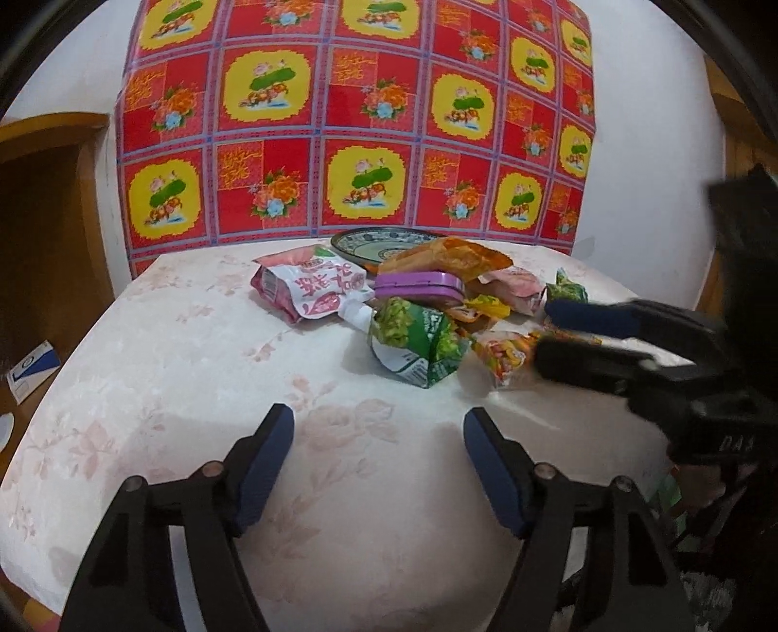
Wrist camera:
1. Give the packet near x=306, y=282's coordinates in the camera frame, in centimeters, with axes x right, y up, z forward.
-4.5, 3.1, 18.4
